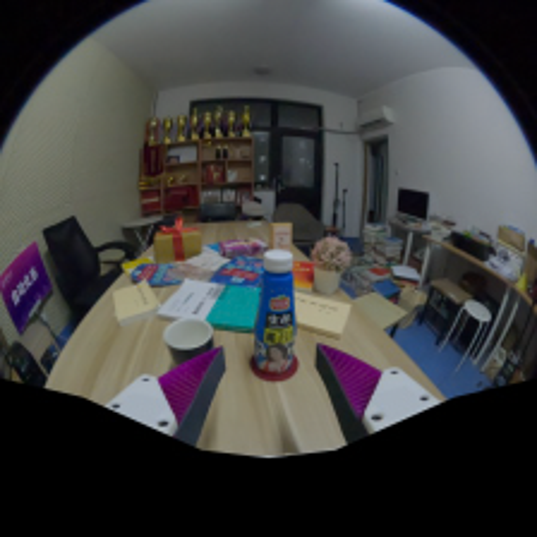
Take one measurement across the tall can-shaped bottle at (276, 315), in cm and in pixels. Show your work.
Real span ≈ 5.0 cm
Opposite edges: (260, 315), (293, 315)
Span in the image = 293 - 260 = 33 px
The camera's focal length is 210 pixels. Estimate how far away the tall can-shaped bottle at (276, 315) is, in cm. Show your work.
Depth = focal length · real span / span in the image = 210 · 5.0 / 33 = 31.8 cm
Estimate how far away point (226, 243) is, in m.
0.910
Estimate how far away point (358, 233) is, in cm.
402.6
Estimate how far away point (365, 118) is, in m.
2.594
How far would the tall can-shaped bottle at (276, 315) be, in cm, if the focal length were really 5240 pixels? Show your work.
Depth = focal length · real span / span in the image = 5240 · 5.0 / 33 = 793.9 cm
